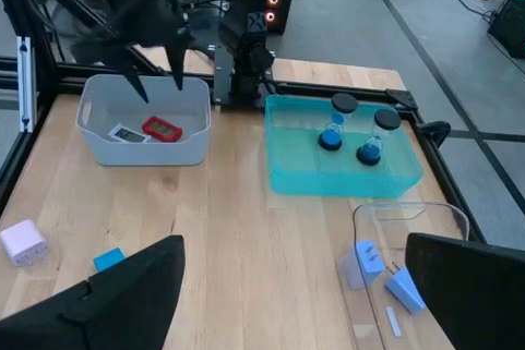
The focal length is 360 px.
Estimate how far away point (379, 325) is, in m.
0.476
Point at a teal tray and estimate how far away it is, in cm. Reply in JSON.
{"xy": [296, 128], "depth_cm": 70.3}
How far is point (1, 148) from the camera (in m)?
1.509
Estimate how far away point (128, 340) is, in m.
0.073
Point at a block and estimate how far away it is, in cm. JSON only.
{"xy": [24, 244], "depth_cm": 44.2}
